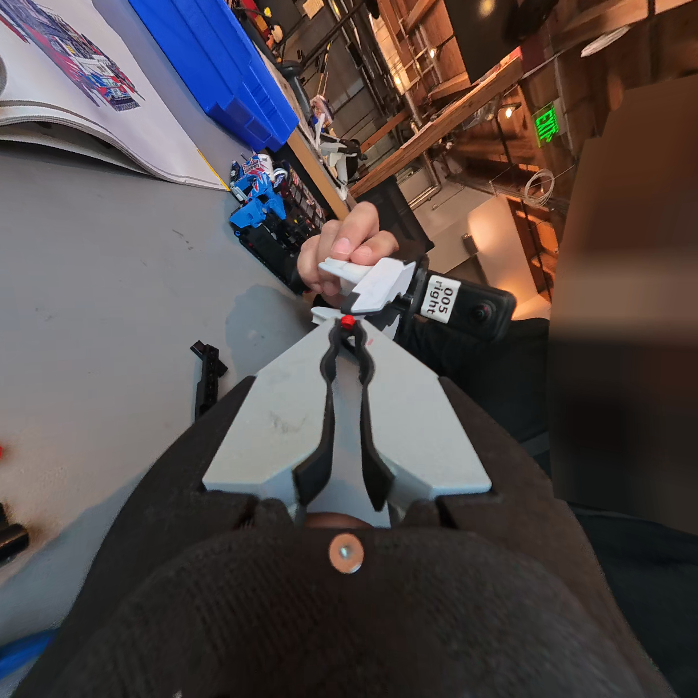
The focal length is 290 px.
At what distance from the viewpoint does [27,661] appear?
0.07m

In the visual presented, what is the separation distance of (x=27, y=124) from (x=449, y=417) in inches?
9.06

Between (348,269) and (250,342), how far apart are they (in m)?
0.09

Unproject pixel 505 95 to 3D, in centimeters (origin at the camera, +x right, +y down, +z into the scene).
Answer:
(207.4, -335.8, 387.2)

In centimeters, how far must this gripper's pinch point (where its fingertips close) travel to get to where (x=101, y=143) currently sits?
19.6

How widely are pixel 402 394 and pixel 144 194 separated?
9.23 inches

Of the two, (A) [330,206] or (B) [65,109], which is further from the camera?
(A) [330,206]

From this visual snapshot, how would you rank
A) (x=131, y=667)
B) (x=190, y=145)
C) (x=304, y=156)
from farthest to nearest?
(x=304, y=156)
(x=190, y=145)
(x=131, y=667)

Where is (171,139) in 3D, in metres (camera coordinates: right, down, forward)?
(-0.174, -0.205, 0.287)

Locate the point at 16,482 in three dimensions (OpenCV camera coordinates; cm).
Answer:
(-9.6, 3.9, 8.5)

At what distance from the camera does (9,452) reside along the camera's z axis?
0.09 meters

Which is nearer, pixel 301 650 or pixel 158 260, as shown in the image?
pixel 301 650

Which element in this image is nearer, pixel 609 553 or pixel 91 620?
pixel 91 620

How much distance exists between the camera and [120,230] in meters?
0.17

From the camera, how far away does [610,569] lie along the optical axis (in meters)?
0.22

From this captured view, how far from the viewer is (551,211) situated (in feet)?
14.07

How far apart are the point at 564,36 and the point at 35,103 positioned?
14.946 feet

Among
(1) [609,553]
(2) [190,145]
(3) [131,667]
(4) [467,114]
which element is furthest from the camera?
(4) [467,114]

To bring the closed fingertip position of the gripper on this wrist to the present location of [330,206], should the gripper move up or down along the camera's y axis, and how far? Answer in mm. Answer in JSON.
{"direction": "up", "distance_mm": 366}

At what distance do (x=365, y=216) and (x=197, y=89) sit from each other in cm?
40.5

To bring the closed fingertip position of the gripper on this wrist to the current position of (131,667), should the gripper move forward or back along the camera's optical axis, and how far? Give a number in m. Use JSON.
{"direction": "back", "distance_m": 0.114}

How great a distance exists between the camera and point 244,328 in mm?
225

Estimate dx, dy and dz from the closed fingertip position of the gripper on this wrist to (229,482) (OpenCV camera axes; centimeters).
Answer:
(-2.6, 4.5, -8.8)

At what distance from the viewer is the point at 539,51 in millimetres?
2995

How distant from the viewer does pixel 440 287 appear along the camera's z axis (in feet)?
0.90

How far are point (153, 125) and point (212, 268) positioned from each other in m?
0.16

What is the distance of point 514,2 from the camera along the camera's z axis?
9.313 ft
